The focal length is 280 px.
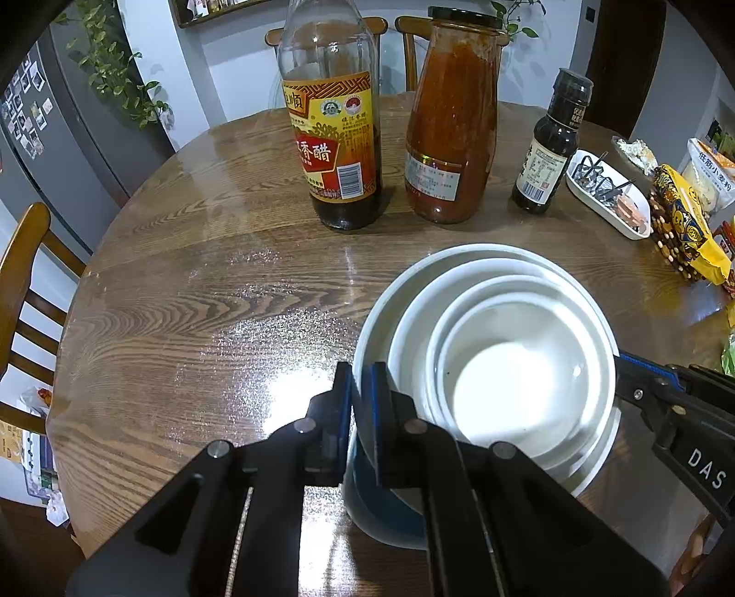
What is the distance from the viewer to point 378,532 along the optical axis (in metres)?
0.112

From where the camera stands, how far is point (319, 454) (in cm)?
7.0

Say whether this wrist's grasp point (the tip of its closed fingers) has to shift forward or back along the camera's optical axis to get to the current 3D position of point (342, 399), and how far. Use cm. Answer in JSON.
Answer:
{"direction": "back", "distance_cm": 3.6}

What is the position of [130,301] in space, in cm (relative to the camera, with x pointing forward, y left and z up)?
(22.8, 26.3, -0.2)

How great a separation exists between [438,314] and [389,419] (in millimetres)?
62

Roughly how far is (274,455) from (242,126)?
0.531m

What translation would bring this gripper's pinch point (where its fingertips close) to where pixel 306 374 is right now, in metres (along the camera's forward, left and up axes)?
(0.058, 0.043, -0.017)

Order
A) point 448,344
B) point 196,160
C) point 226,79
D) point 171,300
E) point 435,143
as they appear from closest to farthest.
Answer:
point 448,344 < point 435,143 < point 171,300 < point 196,160 < point 226,79

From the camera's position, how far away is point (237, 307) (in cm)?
21.7

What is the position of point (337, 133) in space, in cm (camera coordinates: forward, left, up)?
(16.0, 2.1, 10.8)

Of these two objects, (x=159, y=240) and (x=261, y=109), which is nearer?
(x=159, y=240)

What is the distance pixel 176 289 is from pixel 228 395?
0.128m

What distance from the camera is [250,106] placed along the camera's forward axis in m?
1.026

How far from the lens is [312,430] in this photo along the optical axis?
77 mm

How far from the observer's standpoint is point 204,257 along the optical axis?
0.247m

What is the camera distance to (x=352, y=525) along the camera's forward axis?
13.7 centimetres

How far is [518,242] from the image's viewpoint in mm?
237

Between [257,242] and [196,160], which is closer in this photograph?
[257,242]

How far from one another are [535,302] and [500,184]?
209mm

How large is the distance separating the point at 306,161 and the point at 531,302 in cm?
17.9

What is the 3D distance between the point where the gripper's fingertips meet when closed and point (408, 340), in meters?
0.026

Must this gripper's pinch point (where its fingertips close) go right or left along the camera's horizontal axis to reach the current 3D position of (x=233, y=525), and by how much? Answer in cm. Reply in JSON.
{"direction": "left", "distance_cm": 3.4}

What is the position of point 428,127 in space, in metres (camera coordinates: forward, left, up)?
(0.171, -0.043, 0.124)

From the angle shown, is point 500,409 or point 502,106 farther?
point 502,106

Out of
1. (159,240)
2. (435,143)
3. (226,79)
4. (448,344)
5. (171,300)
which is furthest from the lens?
(226,79)

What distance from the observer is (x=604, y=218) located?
0.252 m
